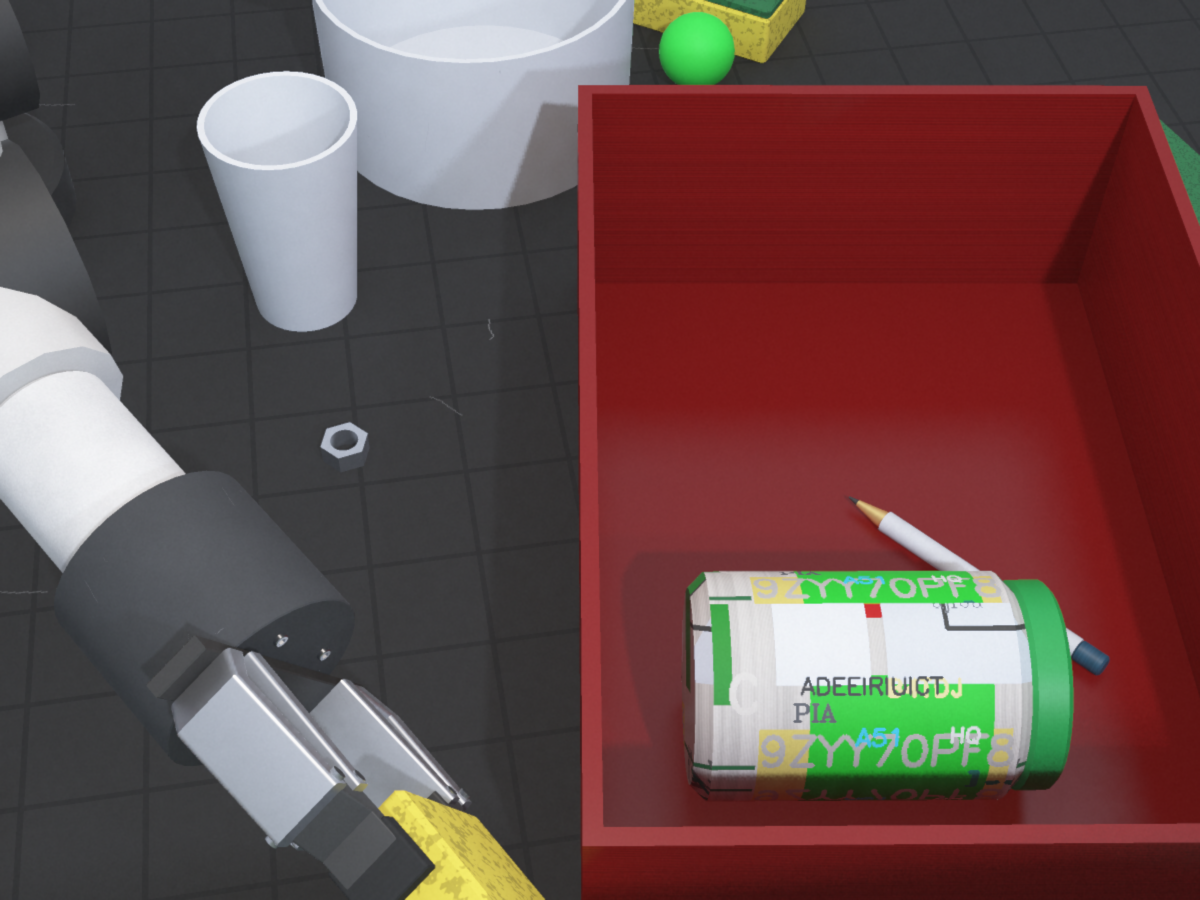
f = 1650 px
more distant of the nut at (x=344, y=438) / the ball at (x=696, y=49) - the ball
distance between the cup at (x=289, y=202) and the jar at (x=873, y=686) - 34.4cm
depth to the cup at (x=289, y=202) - 74.1cm
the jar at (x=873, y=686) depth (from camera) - 58.4cm
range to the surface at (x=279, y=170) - 72.5cm
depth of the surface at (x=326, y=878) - 62.2cm
